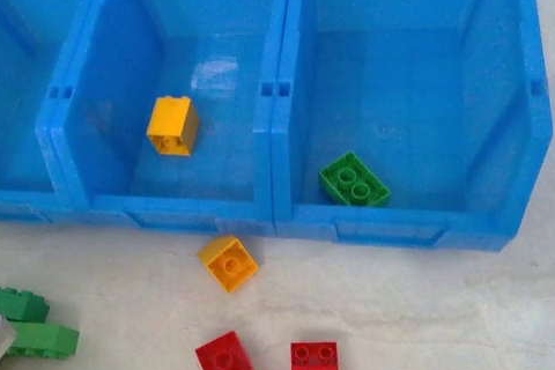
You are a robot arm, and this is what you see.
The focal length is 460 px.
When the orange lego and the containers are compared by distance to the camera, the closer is the containers.
